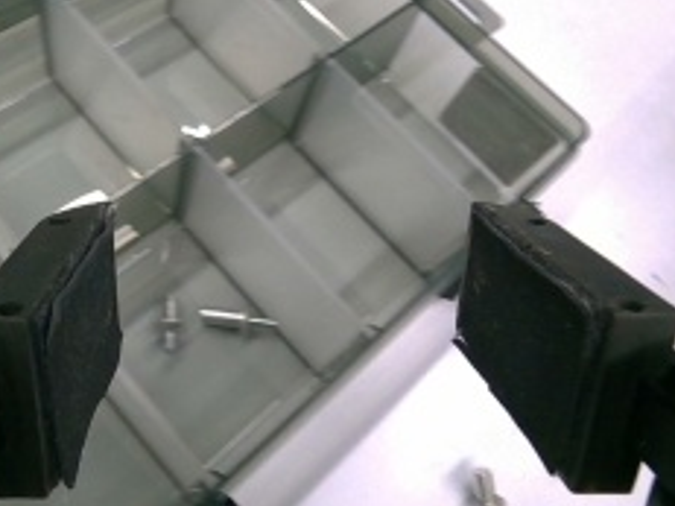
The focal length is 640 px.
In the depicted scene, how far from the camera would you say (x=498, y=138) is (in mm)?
214

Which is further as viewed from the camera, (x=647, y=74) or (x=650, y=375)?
(x=647, y=74)

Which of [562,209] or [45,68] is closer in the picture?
[45,68]

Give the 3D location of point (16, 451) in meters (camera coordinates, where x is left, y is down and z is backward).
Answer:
(0.038, 0.023, -0.070)

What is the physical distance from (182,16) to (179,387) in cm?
12.5

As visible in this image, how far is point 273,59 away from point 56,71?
6.7cm

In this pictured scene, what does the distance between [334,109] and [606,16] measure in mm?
162

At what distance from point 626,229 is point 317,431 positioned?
13.8cm

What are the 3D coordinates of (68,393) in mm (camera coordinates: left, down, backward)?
(34, 18, -76)

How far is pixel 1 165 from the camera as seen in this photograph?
17.6cm

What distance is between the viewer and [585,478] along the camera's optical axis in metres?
0.081

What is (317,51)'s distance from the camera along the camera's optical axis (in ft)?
0.580

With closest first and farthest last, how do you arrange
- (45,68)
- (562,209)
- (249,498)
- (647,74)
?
(249,498)
(45,68)
(562,209)
(647,74)

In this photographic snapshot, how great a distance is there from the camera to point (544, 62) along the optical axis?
0.263 metres

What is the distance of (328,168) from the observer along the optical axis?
0.206 m

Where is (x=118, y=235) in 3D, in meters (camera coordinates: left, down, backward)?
(0.061, -0.005, -0.169)

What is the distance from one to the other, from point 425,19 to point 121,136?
10.2cm

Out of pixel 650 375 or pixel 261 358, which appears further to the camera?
pixel 261 358

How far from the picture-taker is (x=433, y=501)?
179 millimetres

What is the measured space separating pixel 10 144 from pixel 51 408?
0.137 m

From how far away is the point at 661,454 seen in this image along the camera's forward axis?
77 millimetres

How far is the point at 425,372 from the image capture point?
0.634 ft

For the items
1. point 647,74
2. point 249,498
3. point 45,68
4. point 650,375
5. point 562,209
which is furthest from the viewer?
point 647,74
